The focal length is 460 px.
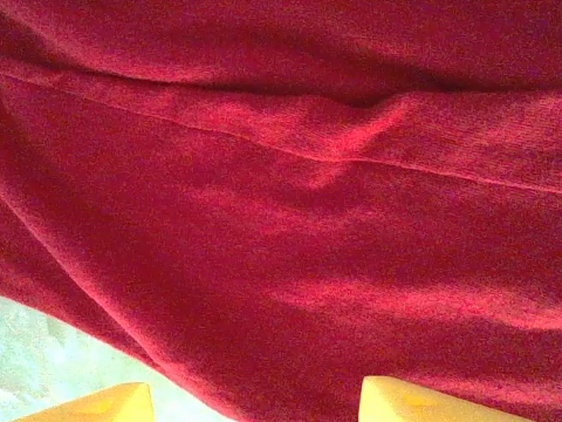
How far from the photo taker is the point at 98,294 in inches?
6.89

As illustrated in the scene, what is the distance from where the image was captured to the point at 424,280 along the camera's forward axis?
140 millimetres

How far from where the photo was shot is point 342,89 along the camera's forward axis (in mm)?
140

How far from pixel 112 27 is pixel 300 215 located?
0.099m

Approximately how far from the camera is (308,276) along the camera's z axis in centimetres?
15.6

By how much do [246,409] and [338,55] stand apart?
0.404 feet

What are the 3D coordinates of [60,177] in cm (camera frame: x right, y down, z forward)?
(-9.3, -1.4, 18.7)

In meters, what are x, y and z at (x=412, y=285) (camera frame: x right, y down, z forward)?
(0.040, 0.023, 0.141)

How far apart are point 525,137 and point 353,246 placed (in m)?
0.056

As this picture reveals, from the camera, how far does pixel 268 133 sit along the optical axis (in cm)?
14.9

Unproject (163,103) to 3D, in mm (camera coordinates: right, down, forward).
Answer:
(-43, -39, 166)

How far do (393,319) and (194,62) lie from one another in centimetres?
10.8

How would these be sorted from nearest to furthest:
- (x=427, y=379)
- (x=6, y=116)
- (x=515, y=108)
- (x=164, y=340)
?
(x=515, y=108) < (x=427, y=379) < (x=164, y=340) < (x=6, y=116)

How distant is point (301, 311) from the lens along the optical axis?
0.159 metres

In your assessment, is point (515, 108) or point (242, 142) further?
point (242, 142)

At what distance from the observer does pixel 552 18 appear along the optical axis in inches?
4.64

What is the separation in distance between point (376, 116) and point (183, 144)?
0.071 metres

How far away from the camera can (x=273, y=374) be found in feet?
0.534

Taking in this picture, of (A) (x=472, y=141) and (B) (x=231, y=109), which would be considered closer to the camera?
(A) (x=472, y=141)

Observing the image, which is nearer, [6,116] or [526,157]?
[526,157]

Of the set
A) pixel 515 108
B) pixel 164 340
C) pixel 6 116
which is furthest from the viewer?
pixel 6 116

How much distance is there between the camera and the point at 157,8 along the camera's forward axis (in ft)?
0.524

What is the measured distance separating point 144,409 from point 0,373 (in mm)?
219
